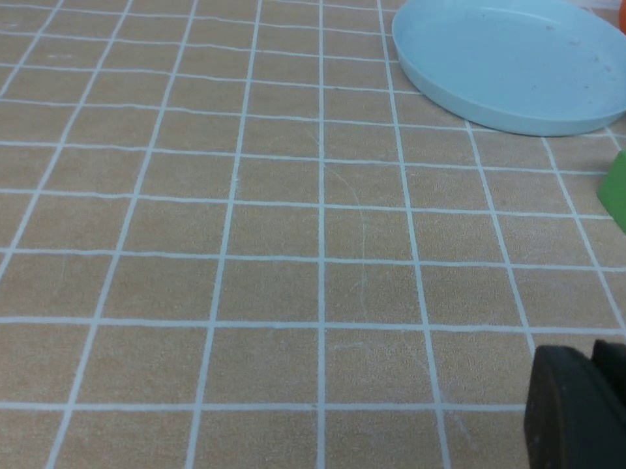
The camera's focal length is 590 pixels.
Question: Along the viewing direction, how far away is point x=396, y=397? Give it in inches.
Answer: 9.5 in, roughly.

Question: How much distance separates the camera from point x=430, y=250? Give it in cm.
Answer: That's 30.3 cm.

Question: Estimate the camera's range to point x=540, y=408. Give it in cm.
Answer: 10.7 cm.

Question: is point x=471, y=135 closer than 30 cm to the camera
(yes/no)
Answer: No

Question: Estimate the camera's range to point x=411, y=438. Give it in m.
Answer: That's 0.229 m.

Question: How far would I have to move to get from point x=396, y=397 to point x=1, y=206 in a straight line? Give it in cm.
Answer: Somewhere around 21.7 cm.

